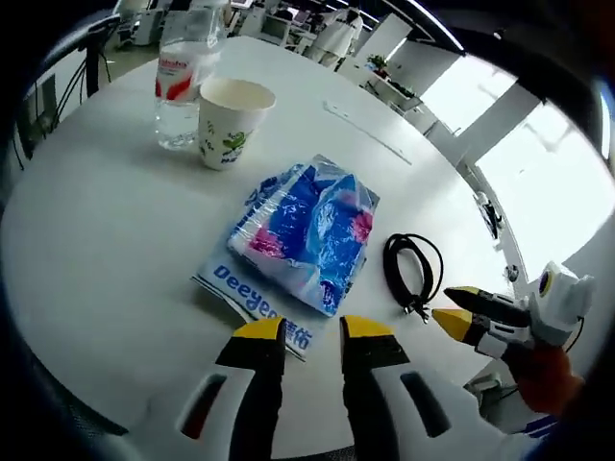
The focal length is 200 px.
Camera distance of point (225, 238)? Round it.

0.16 m

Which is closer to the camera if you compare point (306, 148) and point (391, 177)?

Point (306, 148)

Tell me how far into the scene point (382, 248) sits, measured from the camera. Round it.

0.26 m

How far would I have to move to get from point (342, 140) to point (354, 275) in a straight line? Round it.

0.27 m

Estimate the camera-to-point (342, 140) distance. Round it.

0.36 m

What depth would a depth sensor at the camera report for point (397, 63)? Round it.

3.83 m

